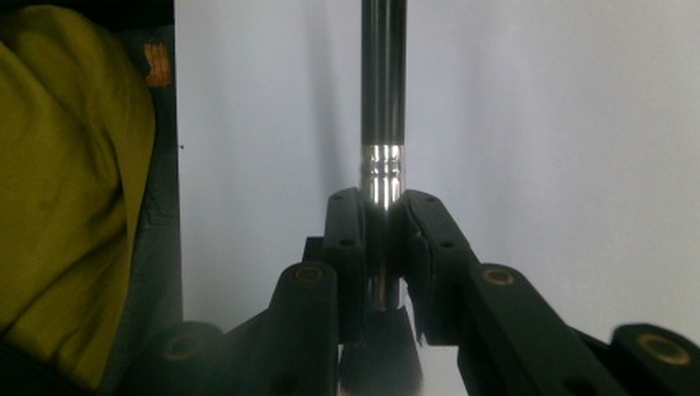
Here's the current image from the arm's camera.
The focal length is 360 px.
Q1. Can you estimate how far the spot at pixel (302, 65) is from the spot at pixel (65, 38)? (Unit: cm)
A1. 22.5 cm.

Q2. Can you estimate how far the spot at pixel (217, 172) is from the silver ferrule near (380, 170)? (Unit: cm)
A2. 12.8 cm.

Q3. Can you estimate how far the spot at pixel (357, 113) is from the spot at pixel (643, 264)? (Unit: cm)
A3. 15.3 cm.

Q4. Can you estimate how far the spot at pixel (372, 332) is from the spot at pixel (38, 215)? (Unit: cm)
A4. 24.3 cm.

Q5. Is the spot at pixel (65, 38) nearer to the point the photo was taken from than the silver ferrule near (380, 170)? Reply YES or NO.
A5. NO.

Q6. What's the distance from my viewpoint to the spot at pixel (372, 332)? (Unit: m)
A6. 0.085 m.

